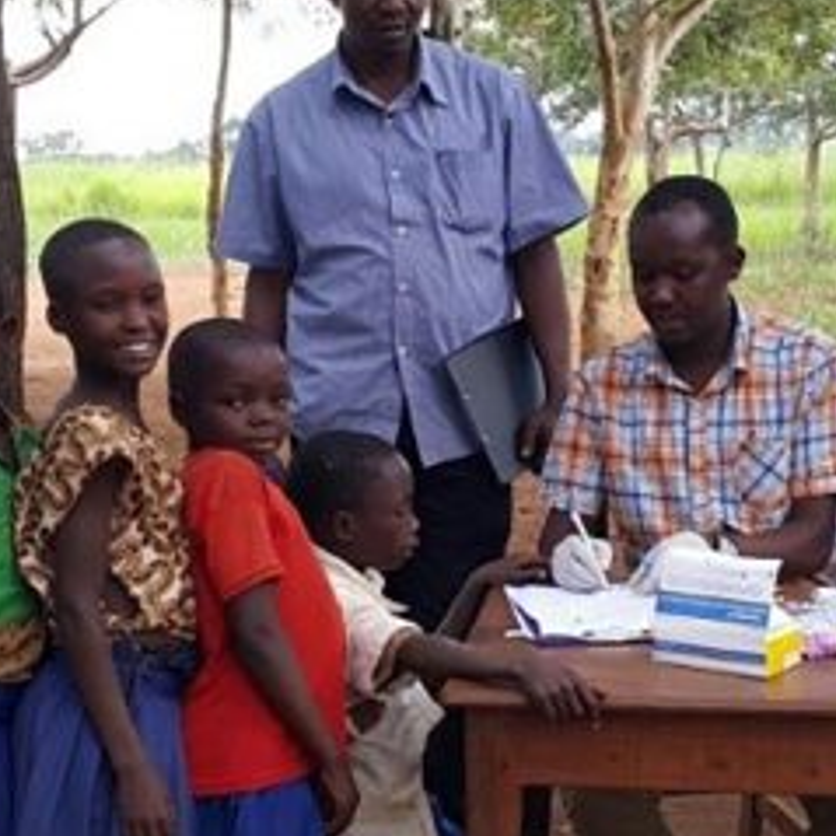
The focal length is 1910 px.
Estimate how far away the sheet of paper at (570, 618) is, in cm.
288.3
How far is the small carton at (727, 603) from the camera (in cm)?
263.9
